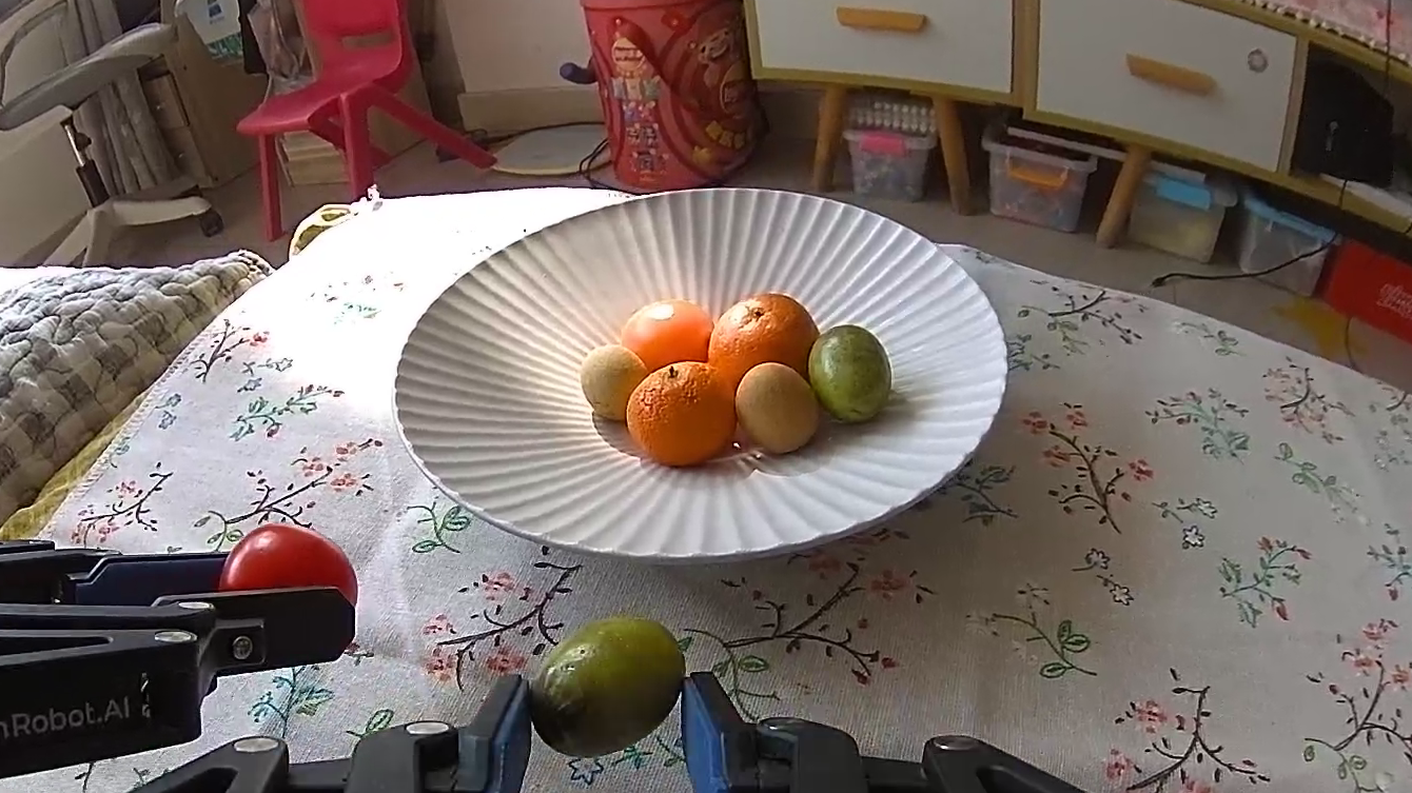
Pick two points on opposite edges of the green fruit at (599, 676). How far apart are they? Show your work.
Physical size ≈ 2.3 cm
Endpoints: (570, 636), (644, 737)
Apparent size = √((644 - 570)² + (737 - 636)²) = 125 px
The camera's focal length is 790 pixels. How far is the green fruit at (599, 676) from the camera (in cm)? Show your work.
Depth = focal length × physical size / apparent size = 790 × 2.3 / 125 = 14.5 cm
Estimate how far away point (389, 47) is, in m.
1.184
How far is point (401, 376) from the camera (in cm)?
26.3
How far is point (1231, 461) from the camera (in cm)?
23.1
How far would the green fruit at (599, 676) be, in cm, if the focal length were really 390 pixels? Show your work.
Depth = focal length × physical size / apparent size = 390 × 2.3 / 125 = 7.2 cm
